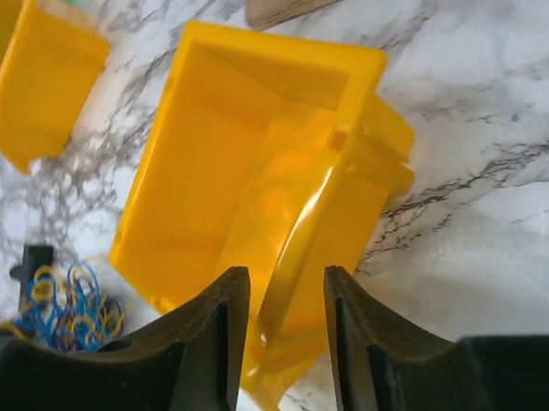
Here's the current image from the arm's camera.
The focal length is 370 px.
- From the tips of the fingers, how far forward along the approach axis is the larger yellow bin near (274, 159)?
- approx. 11.3 centimetres
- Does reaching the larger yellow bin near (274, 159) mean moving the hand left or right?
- left
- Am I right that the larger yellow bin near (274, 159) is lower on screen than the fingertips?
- no
